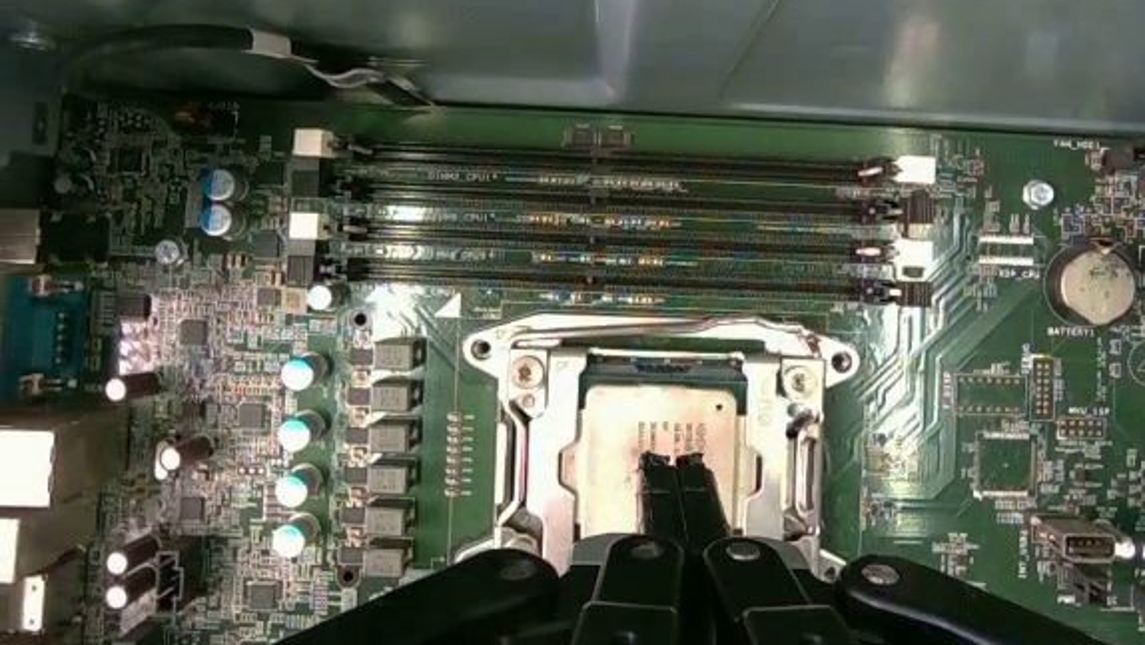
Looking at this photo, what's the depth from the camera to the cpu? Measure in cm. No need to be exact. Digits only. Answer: 20
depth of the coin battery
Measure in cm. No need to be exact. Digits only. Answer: 21
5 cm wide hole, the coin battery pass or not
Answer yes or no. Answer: yes
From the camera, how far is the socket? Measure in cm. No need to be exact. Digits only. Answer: 20
